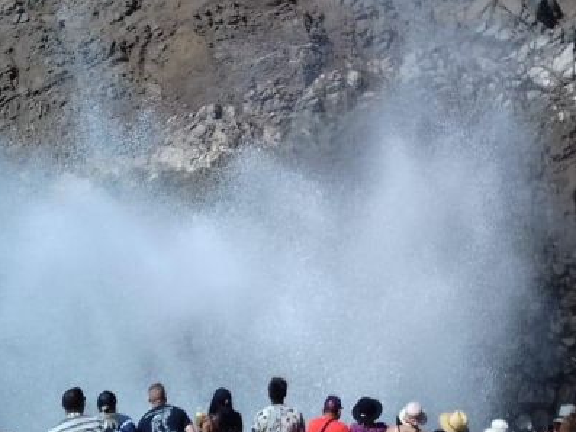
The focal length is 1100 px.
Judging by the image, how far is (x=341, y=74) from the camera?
3045 centimetres

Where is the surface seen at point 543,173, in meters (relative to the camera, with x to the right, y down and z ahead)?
(6.30, -1.05, 26.66)

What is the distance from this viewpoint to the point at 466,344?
68.3ft

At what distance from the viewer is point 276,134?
95.0 ft

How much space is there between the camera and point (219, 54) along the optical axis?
32.9 metres

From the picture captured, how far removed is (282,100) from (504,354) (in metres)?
11.6

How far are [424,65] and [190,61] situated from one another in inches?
288

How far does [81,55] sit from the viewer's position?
35.0 meters

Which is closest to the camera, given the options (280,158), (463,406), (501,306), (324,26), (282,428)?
(282,428)

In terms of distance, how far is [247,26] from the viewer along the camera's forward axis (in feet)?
110

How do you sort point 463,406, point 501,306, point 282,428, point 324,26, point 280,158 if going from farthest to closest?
point 324,26 > point 280,158 > point 501,306 > point 463,406 > point 282,428

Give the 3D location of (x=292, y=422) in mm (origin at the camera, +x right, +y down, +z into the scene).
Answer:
(42, 1763, 9430)

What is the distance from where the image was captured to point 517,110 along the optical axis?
28499mm

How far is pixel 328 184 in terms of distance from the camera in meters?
26.8

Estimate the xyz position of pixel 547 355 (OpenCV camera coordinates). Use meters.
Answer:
(5.19, 2.80, 21.70)

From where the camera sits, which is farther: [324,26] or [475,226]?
[324,26]

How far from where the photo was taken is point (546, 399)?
1995 centimetres

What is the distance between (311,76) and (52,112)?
26.8 ft

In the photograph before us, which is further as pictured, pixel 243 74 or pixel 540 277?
pixel 243 74

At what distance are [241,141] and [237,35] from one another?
5610mm

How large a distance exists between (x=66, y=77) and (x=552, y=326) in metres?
18.3

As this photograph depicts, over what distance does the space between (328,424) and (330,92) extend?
21.2 meters

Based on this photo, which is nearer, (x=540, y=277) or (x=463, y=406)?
(x=463, y=406)
